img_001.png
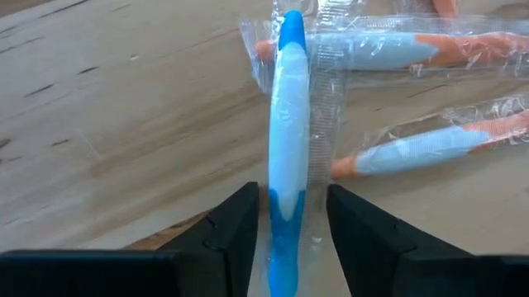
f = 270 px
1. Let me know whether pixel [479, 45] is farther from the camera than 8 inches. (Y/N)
N.
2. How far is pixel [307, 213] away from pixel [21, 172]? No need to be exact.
4 inches.
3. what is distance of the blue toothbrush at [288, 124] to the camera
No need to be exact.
4 inches.
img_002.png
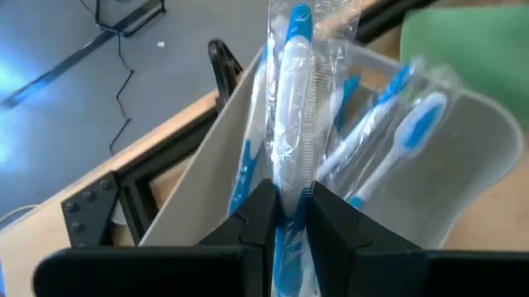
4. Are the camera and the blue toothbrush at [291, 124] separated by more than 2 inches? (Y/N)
Y.
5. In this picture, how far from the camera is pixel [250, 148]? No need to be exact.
6 inches.
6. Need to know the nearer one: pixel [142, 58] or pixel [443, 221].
Pixel [443, 221].
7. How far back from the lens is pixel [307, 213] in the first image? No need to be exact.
4 inches.
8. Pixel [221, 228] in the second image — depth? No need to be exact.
3 inches.
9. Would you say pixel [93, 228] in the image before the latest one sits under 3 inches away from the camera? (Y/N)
N.
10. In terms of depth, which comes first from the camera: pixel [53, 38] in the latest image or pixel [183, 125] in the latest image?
Pixel [183, 125] in the latest image.
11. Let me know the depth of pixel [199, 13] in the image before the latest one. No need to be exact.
4 inches.
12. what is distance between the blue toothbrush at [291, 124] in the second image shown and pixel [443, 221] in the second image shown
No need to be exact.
6 inches.
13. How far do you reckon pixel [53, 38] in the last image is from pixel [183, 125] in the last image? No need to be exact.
79 inches.
